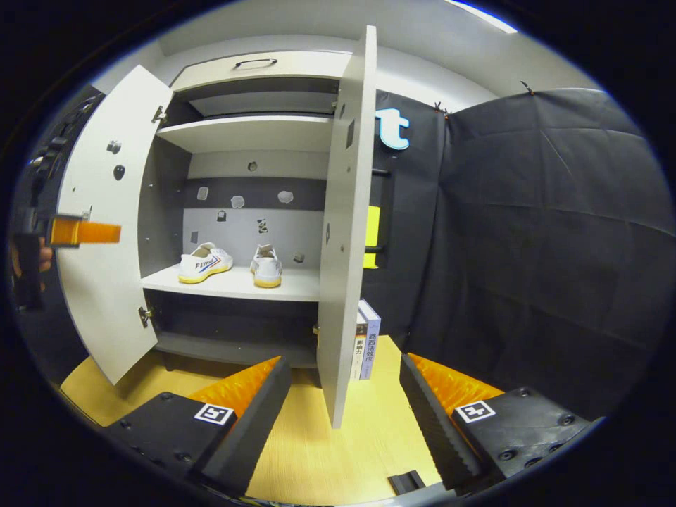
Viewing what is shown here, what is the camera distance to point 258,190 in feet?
2.188

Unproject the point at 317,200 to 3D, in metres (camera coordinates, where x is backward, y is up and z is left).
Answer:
(-0.706, 0.195, 0.068)

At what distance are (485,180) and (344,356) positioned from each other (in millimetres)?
962

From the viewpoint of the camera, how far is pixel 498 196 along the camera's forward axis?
27.72 inches

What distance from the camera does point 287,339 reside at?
0.586 metres

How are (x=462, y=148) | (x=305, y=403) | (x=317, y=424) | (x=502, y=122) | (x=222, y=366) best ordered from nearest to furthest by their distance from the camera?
(x=317, y=424)
(x=305, y=403)
(x=222, y=366)
(x=502, y=122)
(x=462, y=148)

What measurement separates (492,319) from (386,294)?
1.810 feet

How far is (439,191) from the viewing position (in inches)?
41.60

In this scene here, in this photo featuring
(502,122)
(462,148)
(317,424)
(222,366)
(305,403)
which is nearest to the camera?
(317,424)

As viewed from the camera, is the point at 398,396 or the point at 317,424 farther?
the point at 398,396

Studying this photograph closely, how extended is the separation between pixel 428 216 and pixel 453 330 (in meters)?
0.654

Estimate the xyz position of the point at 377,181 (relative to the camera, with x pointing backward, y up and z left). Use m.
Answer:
(-0.994, 0.385, -0.185)

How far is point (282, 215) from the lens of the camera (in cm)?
69.6

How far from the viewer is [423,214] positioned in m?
1.074

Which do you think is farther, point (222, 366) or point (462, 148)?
point (462, 148)

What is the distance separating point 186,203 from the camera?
2.050 ft

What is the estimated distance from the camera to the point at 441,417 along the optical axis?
0.201 ft

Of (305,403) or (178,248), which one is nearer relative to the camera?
(305,403)

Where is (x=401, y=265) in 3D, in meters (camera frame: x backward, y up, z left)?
(-1.096, -0.065, -0.316)

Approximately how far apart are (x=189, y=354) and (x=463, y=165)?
1345 mm

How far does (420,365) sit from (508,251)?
31.19 inches

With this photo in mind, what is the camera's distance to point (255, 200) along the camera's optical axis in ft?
2.200

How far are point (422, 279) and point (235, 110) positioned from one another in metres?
1.231
